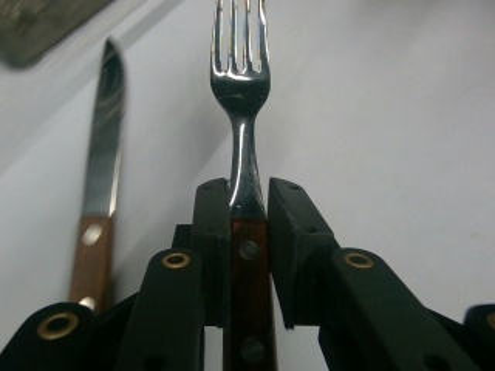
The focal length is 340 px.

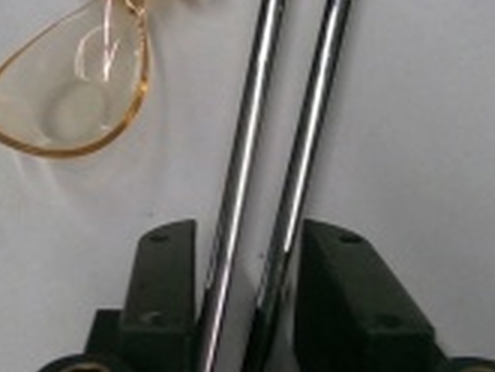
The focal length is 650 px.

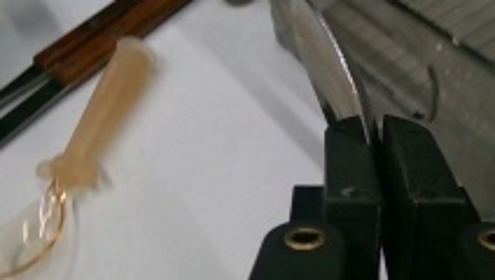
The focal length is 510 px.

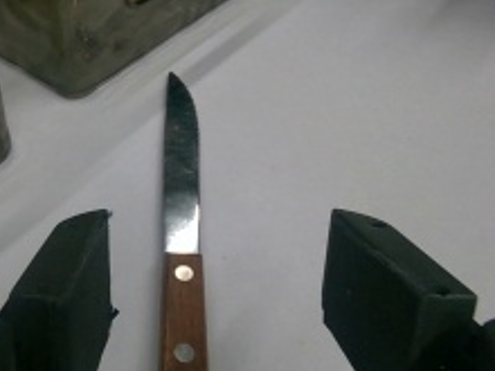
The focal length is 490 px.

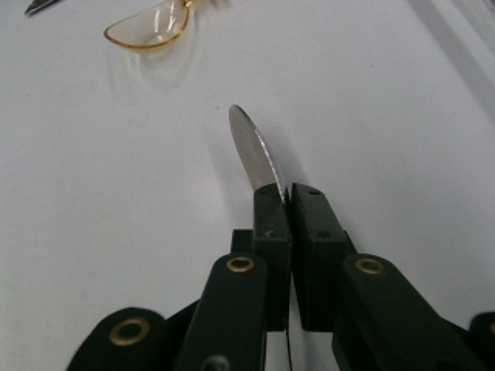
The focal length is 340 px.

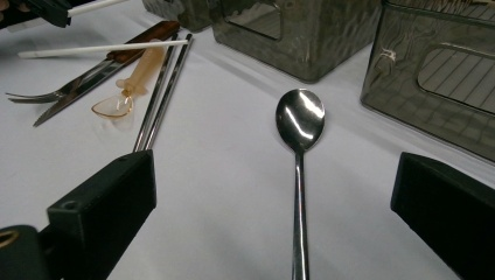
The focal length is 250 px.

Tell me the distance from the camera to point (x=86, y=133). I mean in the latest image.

218 millimetres.

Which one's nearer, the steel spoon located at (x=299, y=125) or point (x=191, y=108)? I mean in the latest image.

The steel spoon located at (x=299, y=125).

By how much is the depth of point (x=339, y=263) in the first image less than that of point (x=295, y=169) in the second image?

54 millimetres.

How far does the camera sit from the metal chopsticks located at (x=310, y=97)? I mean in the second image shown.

131 millimetres.

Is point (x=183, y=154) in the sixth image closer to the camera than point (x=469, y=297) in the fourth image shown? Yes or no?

No.

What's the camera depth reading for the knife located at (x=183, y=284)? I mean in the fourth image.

153 millimetres.

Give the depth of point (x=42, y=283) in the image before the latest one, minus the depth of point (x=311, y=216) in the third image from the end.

-74 millimetres.

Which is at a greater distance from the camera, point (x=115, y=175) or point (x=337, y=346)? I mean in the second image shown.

Point (x=115, y=175).

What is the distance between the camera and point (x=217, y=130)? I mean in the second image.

128 millimetres.

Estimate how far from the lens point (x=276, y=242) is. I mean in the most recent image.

138 millimetres.

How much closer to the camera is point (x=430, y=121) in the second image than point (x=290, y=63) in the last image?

98 millimetres.

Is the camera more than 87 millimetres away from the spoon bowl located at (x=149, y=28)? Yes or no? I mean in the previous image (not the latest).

Yes.

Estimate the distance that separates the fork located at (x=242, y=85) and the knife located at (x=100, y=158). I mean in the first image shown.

76 millimetres.

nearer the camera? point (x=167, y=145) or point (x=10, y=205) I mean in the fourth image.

Point (x=10, y=205).

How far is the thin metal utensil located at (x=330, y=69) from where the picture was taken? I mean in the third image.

111 millimetres.

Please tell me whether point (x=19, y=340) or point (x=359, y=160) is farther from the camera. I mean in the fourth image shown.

Point (x=359, y=160).

